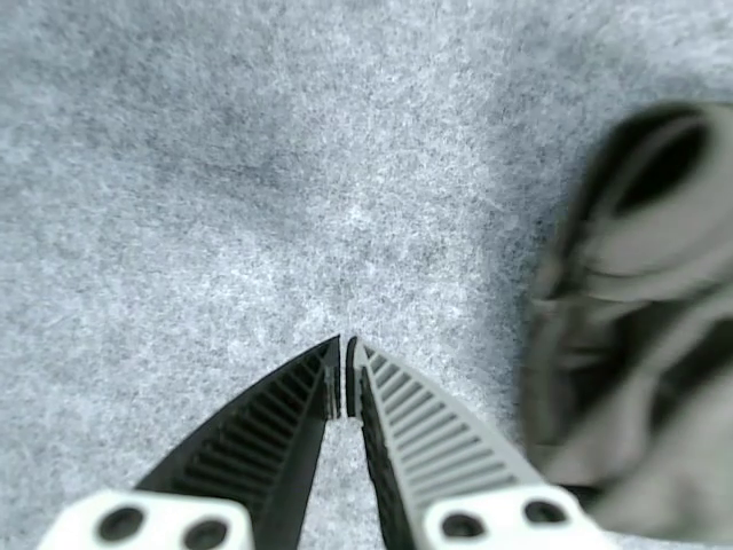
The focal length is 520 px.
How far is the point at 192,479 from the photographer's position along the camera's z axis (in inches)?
3.16

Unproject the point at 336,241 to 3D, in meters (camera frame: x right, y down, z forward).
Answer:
(-0.006, -0.009, 0.153)

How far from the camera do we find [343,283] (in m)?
0.155

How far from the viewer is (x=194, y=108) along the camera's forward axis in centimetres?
14.5

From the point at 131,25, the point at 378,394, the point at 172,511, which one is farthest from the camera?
the point at 131,25

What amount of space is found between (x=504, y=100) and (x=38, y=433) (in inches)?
6.90

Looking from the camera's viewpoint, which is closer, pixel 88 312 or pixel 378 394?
pixel 378 394

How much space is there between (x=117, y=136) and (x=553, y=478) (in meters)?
0.158

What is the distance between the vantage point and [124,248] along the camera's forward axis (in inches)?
6.05

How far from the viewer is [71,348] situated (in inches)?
6.31

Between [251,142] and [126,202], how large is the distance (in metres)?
0.040

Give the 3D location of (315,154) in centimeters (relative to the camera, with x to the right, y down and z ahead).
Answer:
(-1.2, -3.3, 14.8)

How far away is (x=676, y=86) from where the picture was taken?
142 mm

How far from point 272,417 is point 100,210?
0.090 metres

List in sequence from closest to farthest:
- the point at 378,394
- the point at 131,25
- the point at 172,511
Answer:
the point at 172,511 → the point at 378,394 → the point at 131,25

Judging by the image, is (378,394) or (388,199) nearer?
(378,394)

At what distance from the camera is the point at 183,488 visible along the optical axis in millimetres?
78

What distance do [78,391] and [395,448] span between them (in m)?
0.120

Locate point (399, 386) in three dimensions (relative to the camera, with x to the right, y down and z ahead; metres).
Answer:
(0.009, 0.024, 0.106)

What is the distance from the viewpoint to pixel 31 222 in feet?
0.496

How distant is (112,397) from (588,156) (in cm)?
15.9

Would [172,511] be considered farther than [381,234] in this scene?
No

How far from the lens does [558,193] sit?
0.488 ft
